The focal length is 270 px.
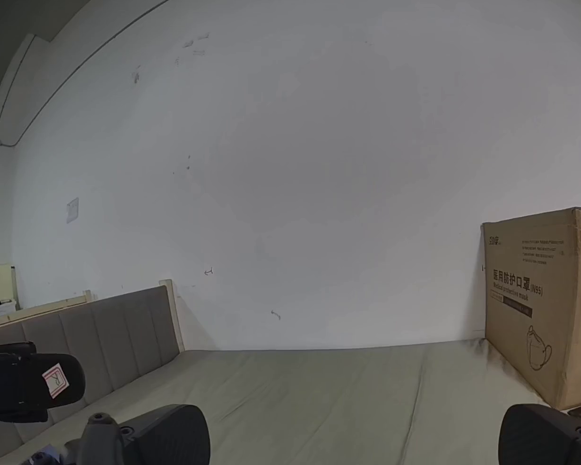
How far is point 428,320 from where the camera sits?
97.5cm

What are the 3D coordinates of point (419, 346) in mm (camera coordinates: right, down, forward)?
(513, 456, 920)

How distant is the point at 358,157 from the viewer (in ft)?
3.637

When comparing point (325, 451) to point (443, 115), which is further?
point (443, 115)

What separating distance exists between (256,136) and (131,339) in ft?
3.517

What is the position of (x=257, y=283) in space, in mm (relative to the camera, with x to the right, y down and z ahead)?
(-155, 227, 1222)

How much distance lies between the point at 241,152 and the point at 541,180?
55.39 inches

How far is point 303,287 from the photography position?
1.153 meters

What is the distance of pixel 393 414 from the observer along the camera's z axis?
51.9 cm

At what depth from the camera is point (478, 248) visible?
92.6 cm

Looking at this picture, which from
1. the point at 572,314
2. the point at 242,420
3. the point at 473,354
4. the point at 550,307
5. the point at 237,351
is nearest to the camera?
the point at 572,314

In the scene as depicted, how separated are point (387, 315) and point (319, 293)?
30.8 centimetres

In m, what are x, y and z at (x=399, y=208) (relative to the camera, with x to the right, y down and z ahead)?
(0.440, -0.110, 1.044)

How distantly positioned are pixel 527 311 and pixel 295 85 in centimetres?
134.3

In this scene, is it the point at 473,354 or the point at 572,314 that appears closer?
the point at 572,314

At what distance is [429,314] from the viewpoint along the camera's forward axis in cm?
97.5

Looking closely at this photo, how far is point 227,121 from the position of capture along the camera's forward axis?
4.343 ft

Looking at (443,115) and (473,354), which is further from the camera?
(443,115)

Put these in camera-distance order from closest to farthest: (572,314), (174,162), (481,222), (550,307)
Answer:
(572,314) → (550,307) → (481,222) → (174,162)

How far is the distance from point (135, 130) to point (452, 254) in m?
1.949

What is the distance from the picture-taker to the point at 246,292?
123.8 centimetres

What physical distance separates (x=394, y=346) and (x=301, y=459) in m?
0.699

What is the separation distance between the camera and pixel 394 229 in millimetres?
1047
